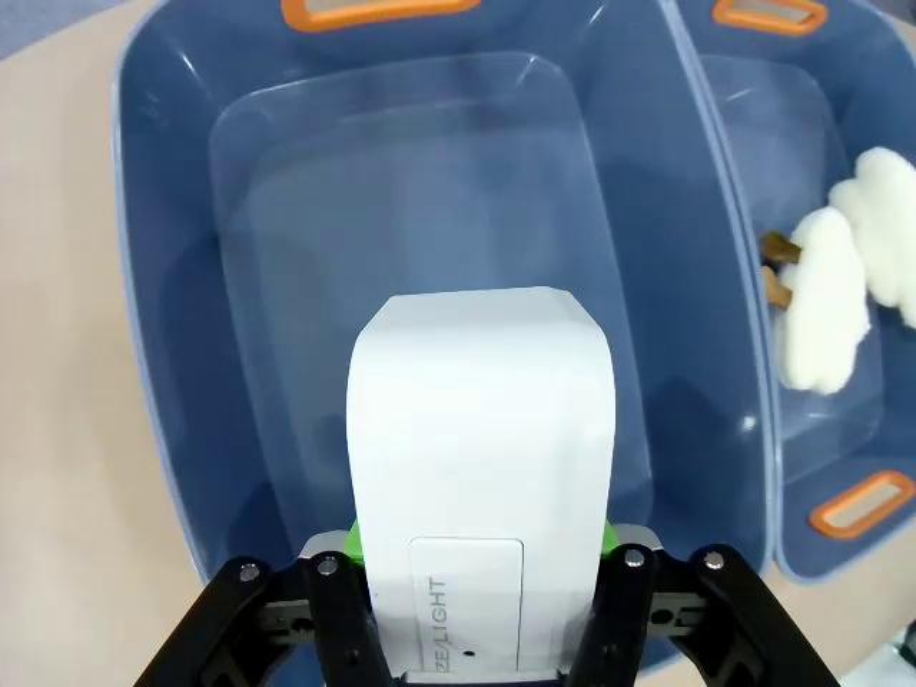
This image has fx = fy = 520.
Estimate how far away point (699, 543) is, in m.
0.206
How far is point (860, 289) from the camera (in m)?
0.221
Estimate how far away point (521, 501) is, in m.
0.088
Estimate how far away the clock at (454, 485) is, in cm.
9.3
